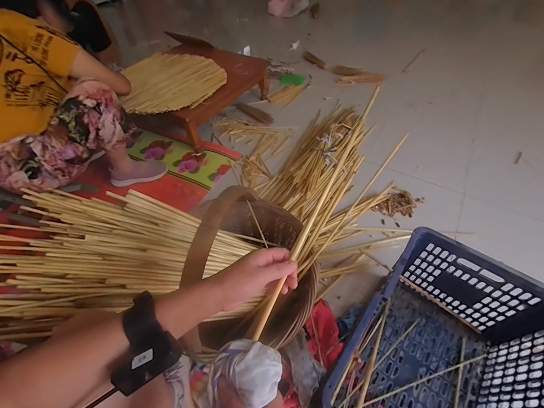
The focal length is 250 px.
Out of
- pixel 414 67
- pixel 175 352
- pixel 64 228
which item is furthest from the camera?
pixel 414 67

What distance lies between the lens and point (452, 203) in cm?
106.5

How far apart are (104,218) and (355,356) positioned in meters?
0.73

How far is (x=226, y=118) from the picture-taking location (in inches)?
61.34

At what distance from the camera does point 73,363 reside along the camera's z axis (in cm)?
26.4

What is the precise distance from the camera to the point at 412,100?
160.8cm

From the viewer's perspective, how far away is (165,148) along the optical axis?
136.0 centimetres

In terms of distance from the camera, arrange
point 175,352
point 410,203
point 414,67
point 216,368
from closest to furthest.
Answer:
1. point 175,352
2. point 216,368
3. point 410,203
4. point 414,67

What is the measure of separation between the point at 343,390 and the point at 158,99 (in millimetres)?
1355

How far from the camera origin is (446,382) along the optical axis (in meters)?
0.65

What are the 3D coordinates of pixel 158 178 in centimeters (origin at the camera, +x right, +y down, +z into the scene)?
(-55.2, -12.5, 121.5)

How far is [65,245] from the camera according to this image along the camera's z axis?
50.2 centimetres

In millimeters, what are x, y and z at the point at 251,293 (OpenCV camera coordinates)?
(-27, 118, 331)

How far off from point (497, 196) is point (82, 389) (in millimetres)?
1632

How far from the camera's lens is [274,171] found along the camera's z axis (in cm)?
123.8

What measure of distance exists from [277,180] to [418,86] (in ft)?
3.95

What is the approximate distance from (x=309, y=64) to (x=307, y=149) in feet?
3.58

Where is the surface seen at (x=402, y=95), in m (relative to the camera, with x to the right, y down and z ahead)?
(0.864, -0.717, 1.649)

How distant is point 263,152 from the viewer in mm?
1323

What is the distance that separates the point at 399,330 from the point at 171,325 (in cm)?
69.5

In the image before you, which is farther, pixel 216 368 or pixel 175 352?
pixel 216 368

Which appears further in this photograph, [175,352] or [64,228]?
[64,228]

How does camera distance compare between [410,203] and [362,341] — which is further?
[410,203]
